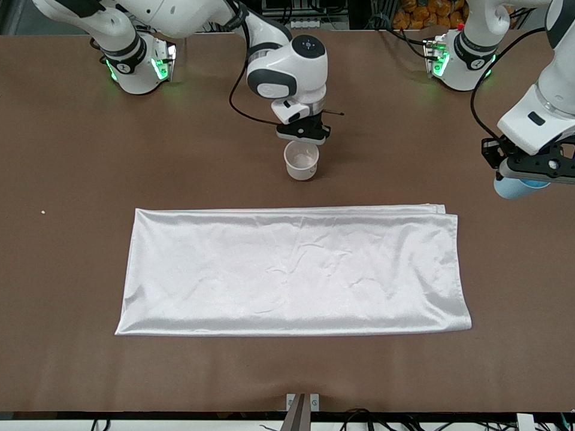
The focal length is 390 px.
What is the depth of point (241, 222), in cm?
110.5
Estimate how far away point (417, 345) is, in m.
0.997
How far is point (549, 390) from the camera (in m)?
0.952
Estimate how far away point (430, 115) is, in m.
1.219
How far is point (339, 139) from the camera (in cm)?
120.1
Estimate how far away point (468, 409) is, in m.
0.942
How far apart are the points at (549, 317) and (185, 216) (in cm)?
99.9
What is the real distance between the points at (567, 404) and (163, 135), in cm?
130.0
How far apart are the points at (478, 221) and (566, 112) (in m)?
0.671
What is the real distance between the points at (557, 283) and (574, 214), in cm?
21.6
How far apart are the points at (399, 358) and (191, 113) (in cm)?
93.3
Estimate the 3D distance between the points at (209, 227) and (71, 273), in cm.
39.3
